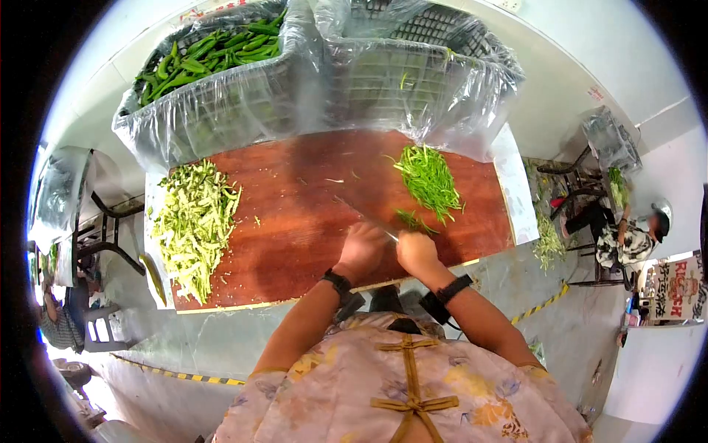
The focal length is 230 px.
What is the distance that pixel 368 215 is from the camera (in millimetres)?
524

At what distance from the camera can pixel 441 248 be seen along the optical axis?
0.552m

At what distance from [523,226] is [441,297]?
478 millimetres

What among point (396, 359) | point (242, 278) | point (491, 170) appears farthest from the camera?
point (491, 170)

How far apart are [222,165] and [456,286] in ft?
1.971

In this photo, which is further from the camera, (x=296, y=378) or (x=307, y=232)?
(x=307, y=232)

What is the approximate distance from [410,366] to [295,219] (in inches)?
15.17

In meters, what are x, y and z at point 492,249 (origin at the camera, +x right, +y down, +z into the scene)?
(0.337, 0.044, 0.583)

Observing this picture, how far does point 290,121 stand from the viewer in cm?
46.8

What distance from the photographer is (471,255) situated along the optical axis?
0.566 meters

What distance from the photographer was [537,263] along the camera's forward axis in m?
1.482

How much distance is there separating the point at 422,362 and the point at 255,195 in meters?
0.478

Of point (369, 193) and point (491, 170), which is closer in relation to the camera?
point (369, 193)

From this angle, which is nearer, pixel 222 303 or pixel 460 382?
pixel 460 382

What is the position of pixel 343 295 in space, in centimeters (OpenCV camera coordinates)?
(-6.0, 11.7, 42.2)

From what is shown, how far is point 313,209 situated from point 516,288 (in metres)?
1.585

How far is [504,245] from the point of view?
590mm

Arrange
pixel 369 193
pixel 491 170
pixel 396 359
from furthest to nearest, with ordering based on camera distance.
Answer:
pixel 491 170 > pixel 369 193 > pixel 396 359

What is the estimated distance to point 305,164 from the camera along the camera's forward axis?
0.513 meters

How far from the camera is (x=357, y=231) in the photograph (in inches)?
19.13

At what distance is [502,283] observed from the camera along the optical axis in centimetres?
139.0

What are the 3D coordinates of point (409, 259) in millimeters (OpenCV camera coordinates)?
(65, 45, 412)

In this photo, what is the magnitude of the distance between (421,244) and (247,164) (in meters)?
0.446
